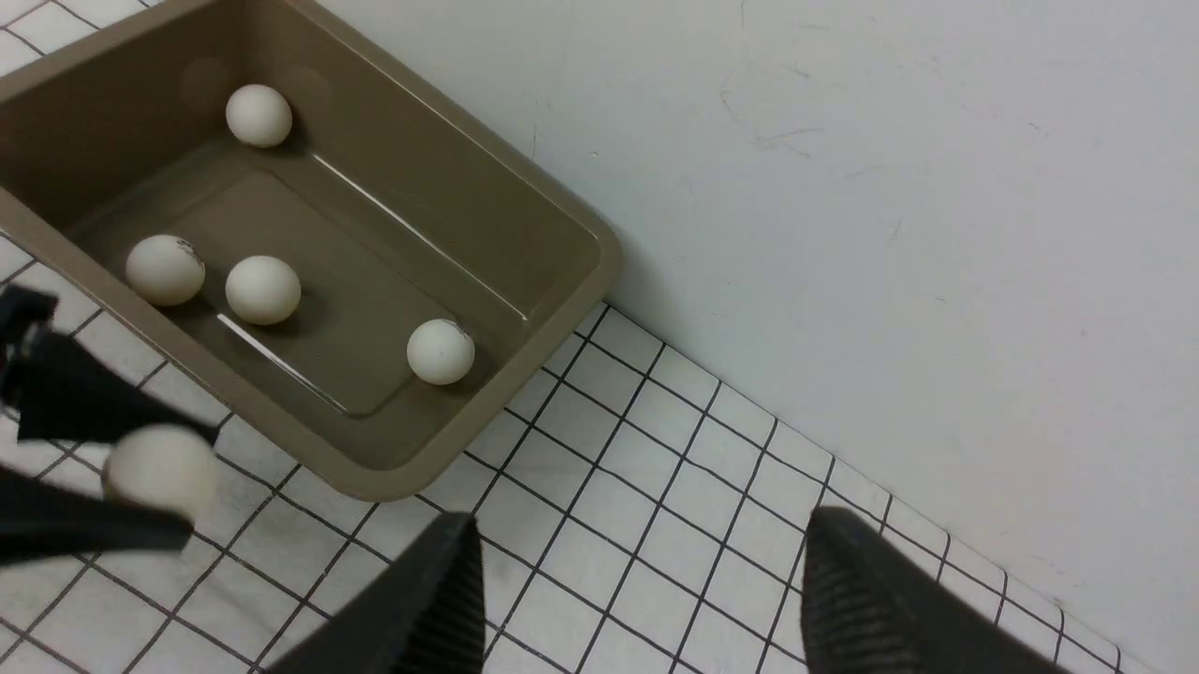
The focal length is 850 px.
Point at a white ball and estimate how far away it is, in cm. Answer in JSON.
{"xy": [256, 109], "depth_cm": 54.3}
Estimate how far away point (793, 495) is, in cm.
56.8
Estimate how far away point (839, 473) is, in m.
0.590
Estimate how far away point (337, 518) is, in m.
0.466
